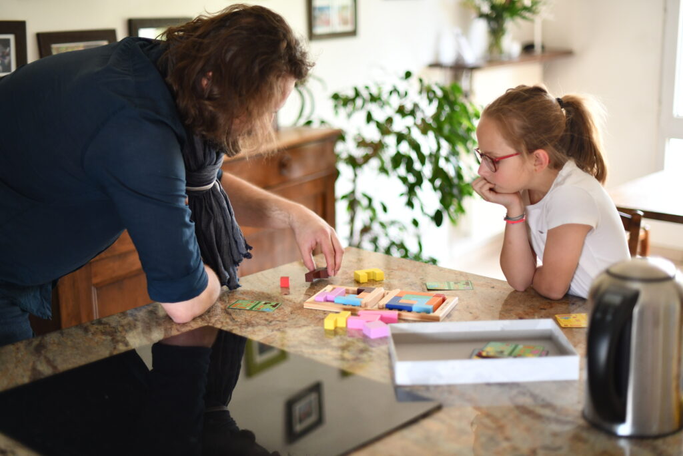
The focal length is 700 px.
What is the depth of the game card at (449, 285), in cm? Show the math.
Opposite edges: (425, 287), (472, 285)
Real size ≈ 10.9 cm
Apparent size = √((472 − 425)² + (287 − 285)²) = 47 px
Distance = focal length × real size / apparent size = 700 × 10.9 / 47 = 162.3 cm
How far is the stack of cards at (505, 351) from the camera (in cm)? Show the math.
Opposite edges: (473, 351), (548, 351)
Real size ≈ 12.9 cm
Apparent size = 548 − 473 = 75 px
Distance = focal length × real size / apparent size = 700 × 12.9 / 75 = 120.4 cm
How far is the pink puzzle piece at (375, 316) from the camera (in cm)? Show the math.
Opposite edges: (357, 314), (398, 314)
Real size ≈ 8.3 cm
Apparent size = 398 − 357 = 41 px
Distance = focal length × real size / apparent size = 700 × 8.3 / 41 = 141.7 cm
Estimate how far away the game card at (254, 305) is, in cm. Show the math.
Opposite edges: (230, 304), (278, 307)
Real size ≈ 10.5 cm
Apparent size = √((278 − 230)² + (307 − 304)²) = 48 px
Distance = focal length × real size / apparent size = 700 × 10.5 / 48 = 153.1 cm
